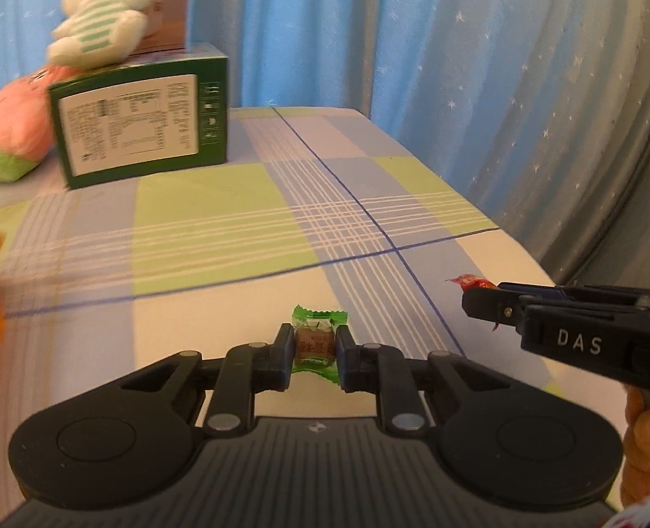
Input: Between the green wrapper at (321,319) and the checked tablecloth at (223,242), which is further from where the shot was taken?
Output: checked tablecloth
Input: Pick the nearer of the point at (384,405) and the point at (298,184).
Output: point at (384,405)
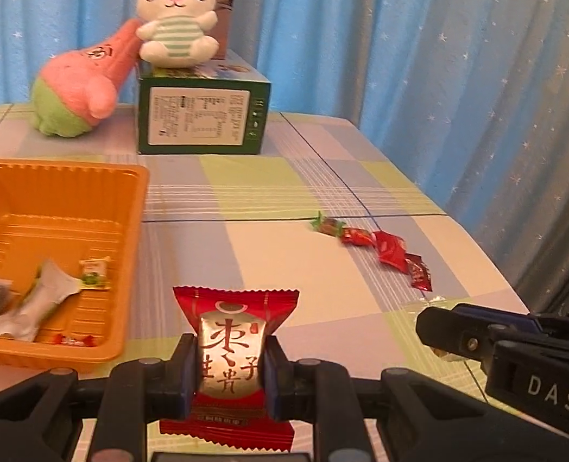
Input: Between the table at (297,250) and the red snack packet at (232,364), which is further from where the shot was taken?
Output: table
Input: Pick the nearer of the point at (488,78) and the point at (538,217).
Output: point at (488,78)
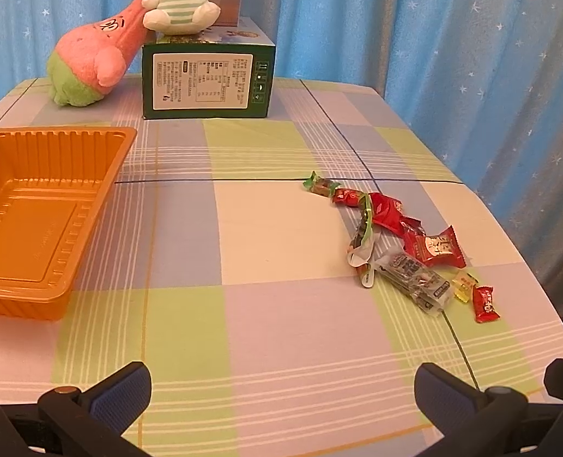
Input: Between the point at (365,253) and the green box at (207,81), which is further from where the shot was taken?
Output: green box at (207,81)
Input: Pick the nearer of the pink plush at (93,59) and the empty orange tray at (11,223).
Output: empty orange tray
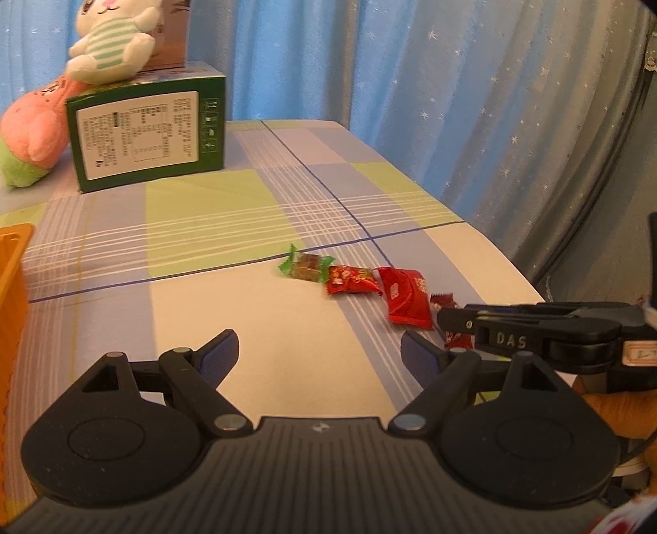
Input: Between the point at (207,264) and the point at (457,67), which is further from where the shot was taken?
Output: point at (457,67)
Input: Pick the nearer of the point at (203,138) and the point at (232,70).
Output: point at (203,138)
